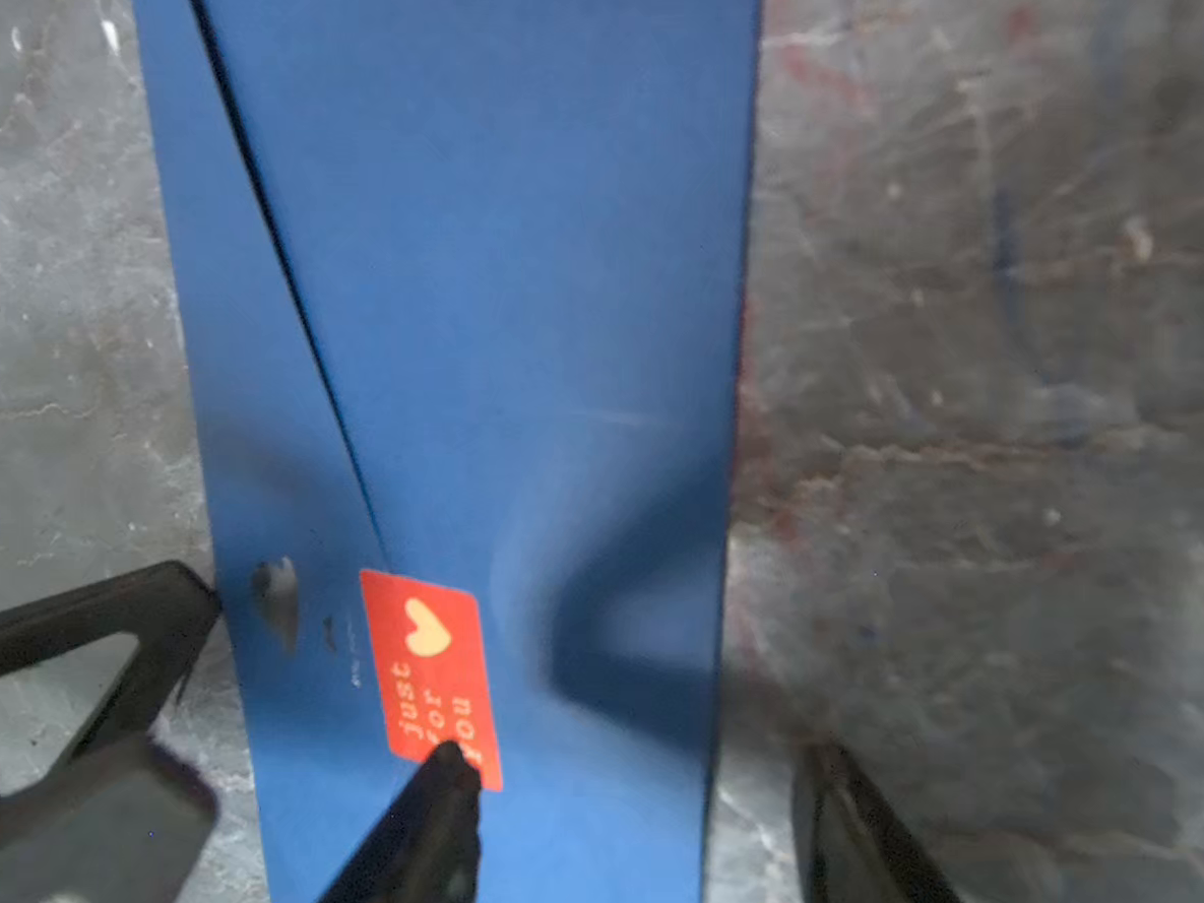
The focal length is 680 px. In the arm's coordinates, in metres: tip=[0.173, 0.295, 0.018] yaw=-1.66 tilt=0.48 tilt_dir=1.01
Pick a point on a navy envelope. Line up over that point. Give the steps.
Navy envelope: pixel (450, 109)
Going straight down, the gripper lands at: (678, 727)
Offset right in the image ≈ -0.034 m
Offset up in the image ≈ 0.083 m
Image right, in the arm's axes = (cos(yaw), sin(yaw)) = (cos(-1.66), sin(-1.66)) = (-0.089, -0.996)
Image up, in the arm's axes = (-sin(yaw), cos(yaw)) = (0.996, -0.089)
Move = offset right * image right + offset up * image up = -0.034 * (-0.089, -0.996) + 0.083 * (0.996, -0.089) = (0.086, 0.026) m
New position = tip + move = (0.173, 0.295) + (0.086, 0.026) = (0.259, 0.321) m
Length of the move = sqrt(0.086^2 + 0.026^2) = 0.090 m
Lined up before moving (within 0.02 m)? 0.090 >= 0.02, so no
